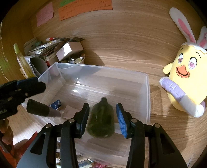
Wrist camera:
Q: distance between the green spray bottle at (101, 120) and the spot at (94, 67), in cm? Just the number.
11.3

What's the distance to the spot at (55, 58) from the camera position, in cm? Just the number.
24.5

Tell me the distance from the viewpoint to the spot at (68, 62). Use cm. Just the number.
24.3

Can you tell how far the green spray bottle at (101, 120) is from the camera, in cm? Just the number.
11.5

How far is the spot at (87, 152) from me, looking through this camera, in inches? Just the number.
4.4

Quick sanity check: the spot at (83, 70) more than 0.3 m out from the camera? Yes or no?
no

